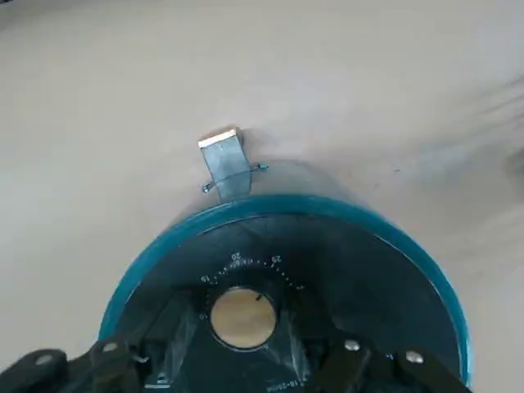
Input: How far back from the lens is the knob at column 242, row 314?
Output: ~0.144 metres
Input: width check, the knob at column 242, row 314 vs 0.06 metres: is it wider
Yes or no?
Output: no
